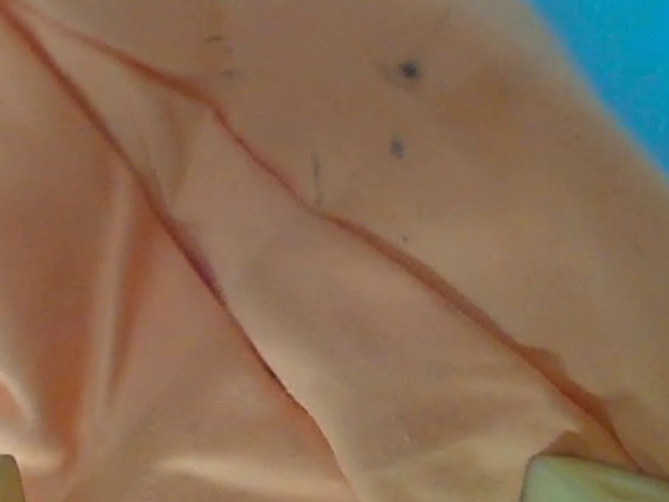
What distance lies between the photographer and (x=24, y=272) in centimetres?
10.3

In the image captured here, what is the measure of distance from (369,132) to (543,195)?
0.072 ft

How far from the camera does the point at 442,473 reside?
0.301 feet

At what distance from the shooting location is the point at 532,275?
8.7 centimetres

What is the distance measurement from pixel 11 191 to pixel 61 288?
0.053ft

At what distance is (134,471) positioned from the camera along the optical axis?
9.9 centimetres

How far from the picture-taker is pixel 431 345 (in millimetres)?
90

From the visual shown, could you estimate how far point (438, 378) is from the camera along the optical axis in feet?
0.294

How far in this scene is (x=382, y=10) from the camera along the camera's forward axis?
8.7 centimetres

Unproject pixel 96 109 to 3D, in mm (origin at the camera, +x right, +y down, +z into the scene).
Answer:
(-34, -20, 100)

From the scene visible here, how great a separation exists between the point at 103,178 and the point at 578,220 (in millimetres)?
64

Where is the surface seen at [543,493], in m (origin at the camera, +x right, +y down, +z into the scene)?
(0.025, 0.030, 0.092)

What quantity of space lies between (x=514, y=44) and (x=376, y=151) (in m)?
0.020

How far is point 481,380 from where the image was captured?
0.292ft

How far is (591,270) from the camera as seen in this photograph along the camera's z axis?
0.086 m

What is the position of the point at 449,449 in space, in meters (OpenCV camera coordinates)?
(0.014, 0.024, 0.091)

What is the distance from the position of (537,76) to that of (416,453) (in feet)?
0.155
